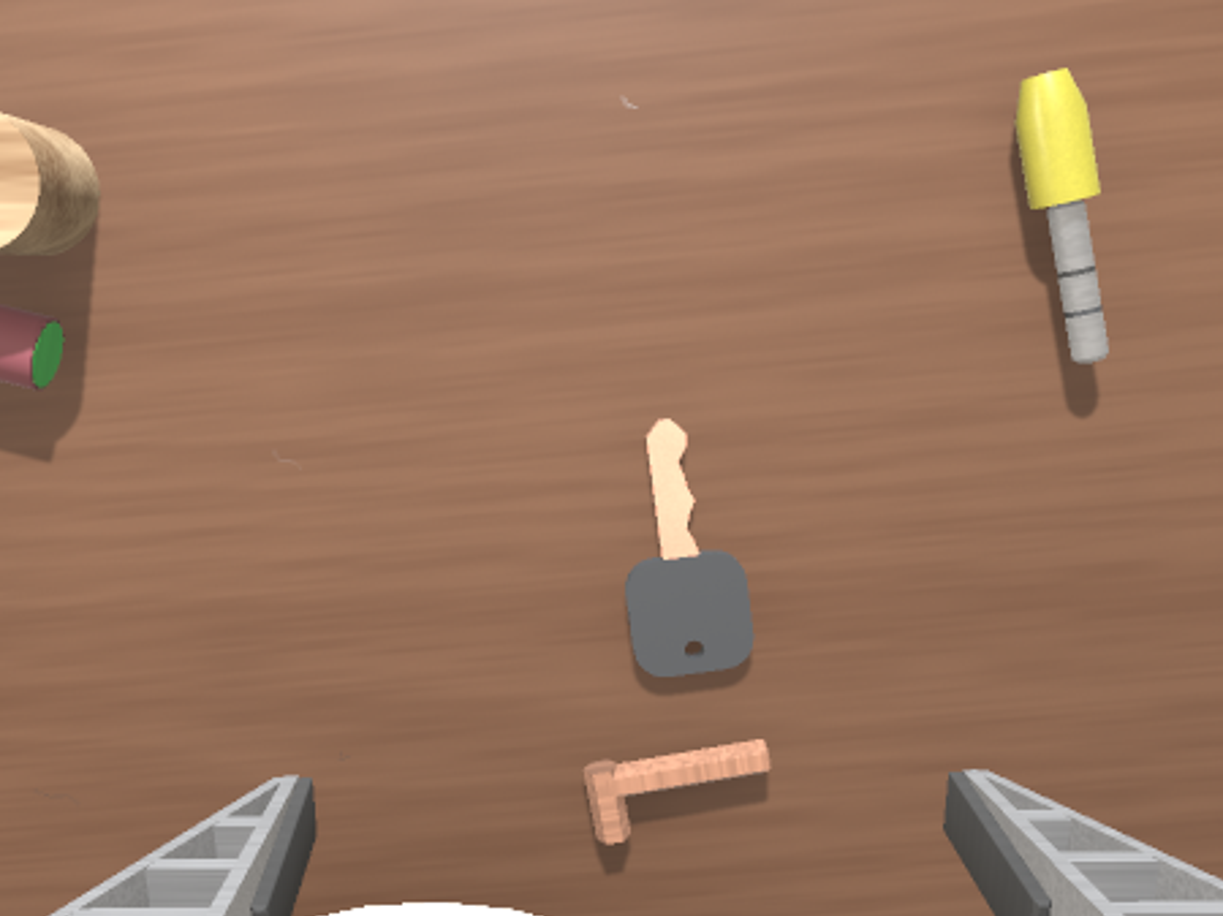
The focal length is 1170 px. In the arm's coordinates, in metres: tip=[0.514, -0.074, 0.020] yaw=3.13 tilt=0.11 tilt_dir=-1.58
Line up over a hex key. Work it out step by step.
Hex key: pixel (664, 776)
Where the gripper would land: (590, 591)
Gap right in the picture: about 0.014 m
Gap up in the picture: about -0.037 m
Picture right, in the arm's axes = (cos(yaw), sin(yaw)) = (cos(3.13), sin(3.13)) = (-1.000, 0.012)
Picture up, in the arm's axes = (-sin(yaw), cos(yaw)) = (-0.012, -1.000)
Move = gap right * picture right + gap up * picture up = 0.014 * (-1.000, 0.012) + (-0.037) * (-0.012, -1.000) = (-0.014, 0.037) m
New position = tip + move = (0.514, -0.074) + (-0.014, 0.037) = (0.500, -0.037) m
Length of the move = sqrt((-0.014)^2 + 0.037^2) = 0.040 m
Lined up before the move (within 0.02 m)? 0.040 >= 0.02, so no
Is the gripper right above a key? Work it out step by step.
Key: pixel (683, 580)
Where the gripper would land: (590, 591)
Gap right in the picture: about 0.018 m
Gap up in the picture: about 0.003 m
Picture right, in the arm's axes = (cos(yaw), sin(yaw)) = (cos(3.13), sin(3.13)) = (-1.000, 0.012)
Picture up, in the arm's axes = (-sin(yaw), cos(yaw)) = (-0.012, -1.000)
Move = gap right * picture right + gap up * picture up = 0.018 * (-1.000, 0.012) + 0.003 * (-0.012, -1.000) = (-0.018, -0.003) m
New position = tip + move = (0.514, -0.074) + (-0.018, -0.003) = (0.496, -0.077) m
Length of the move = sqrt((-0.018)^2 + (-0.003)^2) = 0.018 m
Lined up (within 0.02 m)? 0.018 < 0.02, so yes
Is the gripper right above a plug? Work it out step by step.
Plug: pixel (1061, 188)
Where the gripper would land: (590, 591)
Gap right in the picture: about 0.084 m
Gap up in the picture: about 0.077 m
Picture right, in the arm's axes = (cos(yaw), sin(yaw)) = (cos(3.13), sin(3.13)) = (-1.000, 0.012)
Picture up, in the arm's axes = (-sin(yaw), cos(yaw)) = (-0.012, -1.000)
Move = gap right * picture right + gap up * picture up = 0.084 * (-1.000, 0.012) + 0.077 * (-0.012, -1.000) = (-0.085, -0.076) m
New position = tip + move = (0.514, -0.074) + (-0.085, -0.076) = (0.429, -0.150) m
Length of the move = sqrt((-0.085)^2 + (-0.076)^2) = 0.114 m
Lined up (within 0.02 m)? 0.114 >= 0.02, so no
